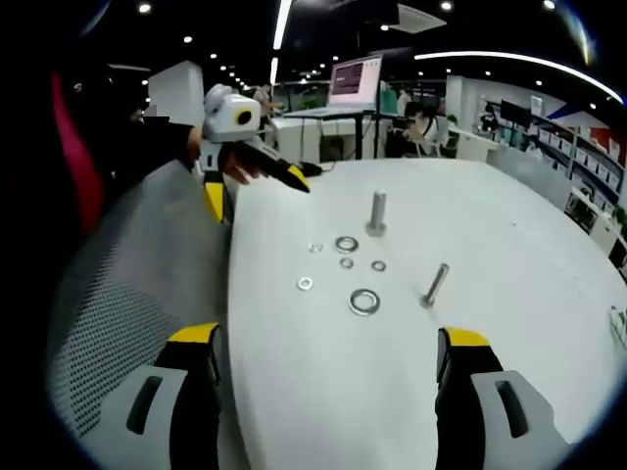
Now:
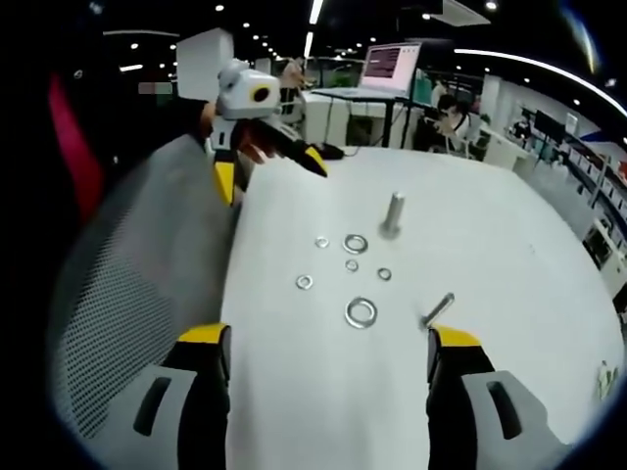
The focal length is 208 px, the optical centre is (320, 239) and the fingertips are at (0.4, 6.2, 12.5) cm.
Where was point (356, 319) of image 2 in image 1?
[360, 308]
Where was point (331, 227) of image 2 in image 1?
[321, 233]
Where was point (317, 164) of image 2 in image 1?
[300, 181]
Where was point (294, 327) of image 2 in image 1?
[301, 325]
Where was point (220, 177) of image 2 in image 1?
[210, 197]
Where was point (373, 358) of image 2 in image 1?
[381, 341]
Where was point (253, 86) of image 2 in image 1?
[236, 110]
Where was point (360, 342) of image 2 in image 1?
[366, 327]
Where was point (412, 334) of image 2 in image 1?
[415, 312]
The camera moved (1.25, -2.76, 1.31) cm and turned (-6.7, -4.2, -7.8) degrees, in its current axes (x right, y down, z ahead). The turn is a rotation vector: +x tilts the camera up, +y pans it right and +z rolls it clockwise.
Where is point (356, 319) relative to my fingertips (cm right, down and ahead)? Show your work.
Same point in image 1: (360, 308)
Lens distortion: small
Corrected for the turn = (360, 308) rotated by (6.7, 4.2, 7.8) degrees = (366, 288)
Shift in y = 288 - 319 = -31 px
Pixels from centre = 288 - 239 = 49 px
Depth = (focal length * move down - pixels from centre * move ahead) / shift = (208 * (-2.76) - 49 * 1.31) / (-31) = (-574.08 - 64.19) / (-31) = -638.27 / (-31) = 20.6 cm
Right of the camera: about 3.7 cm
Down from the camera: about 8.4 cm
Offset = (right, down, depth) - fingertips = (3.7, 8.4, 20.6) - (0.4, 6.2, 12.5) = (3.3, 2.2, 8.1) cm
Between the fingers? no
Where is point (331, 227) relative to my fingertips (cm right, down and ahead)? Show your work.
Same point in image 1: (321, 233)
Lens distortion: small
Corrected for the turn = (321, 233) rotated by (6.7, 4.2, 7.8) degrees = (339, 210)
Shift in y = 210 - 227 = -17 px
Pixels from centre = 210 - 239 = -29 px
Depth = (focal length * move down - pixels from centre * move ahead) / shift = (208 * (-2.76) - (-29) * 1.31) / (-17) = (-574.08 - (-37.99)) / (-17) = -536.09 / (-17) = 31.5 cm
Right of the camera = (x - centre x) * depth / focal length = (331 - 320) * 31.5 / 208 = 1.7 cm
Down from the camera = (y - centre y) * depth / focal length = (227 - 239) * 31.5 / 208 = -1.8 cm
Offset = (right, down, depth) - fingertips = (1.7, -1.8, 31.5) - (0.4, 6.2, 12.5) = (1.3, -8.0, 19.0) cm
Between the fingers? no
